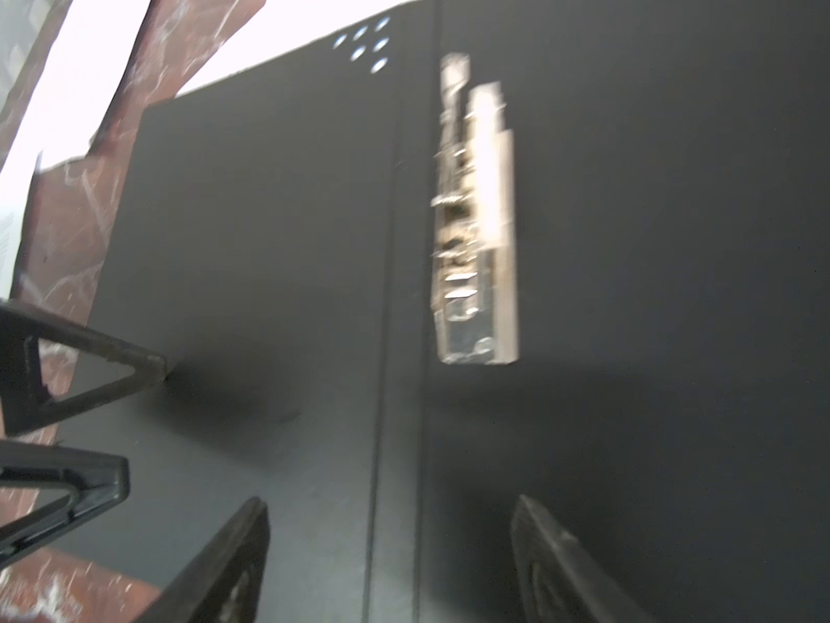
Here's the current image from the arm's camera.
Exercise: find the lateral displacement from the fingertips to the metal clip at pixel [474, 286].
1.5in right.

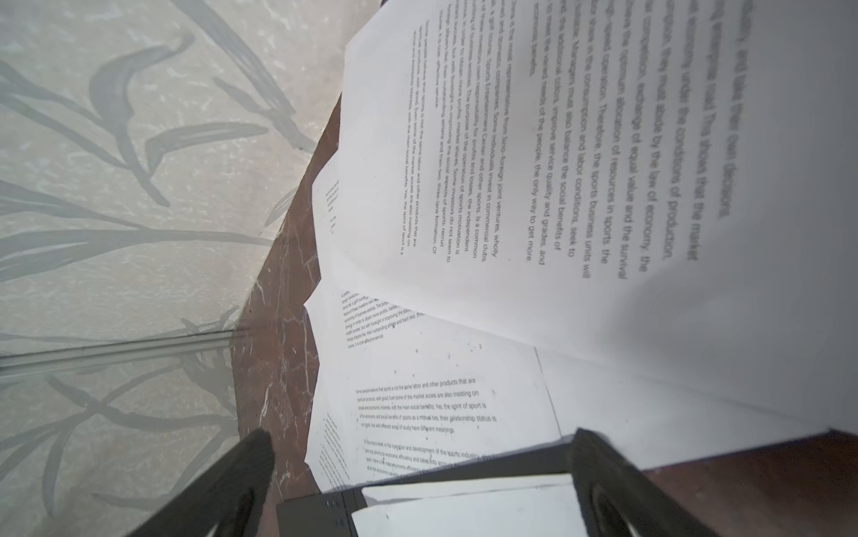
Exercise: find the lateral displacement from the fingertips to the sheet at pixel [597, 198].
2.9in right.

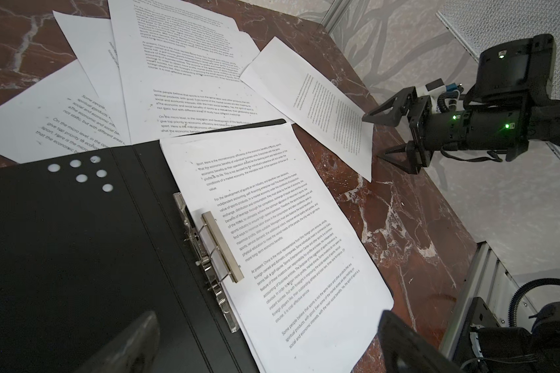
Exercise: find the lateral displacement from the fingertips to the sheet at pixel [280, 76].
1.2in right.

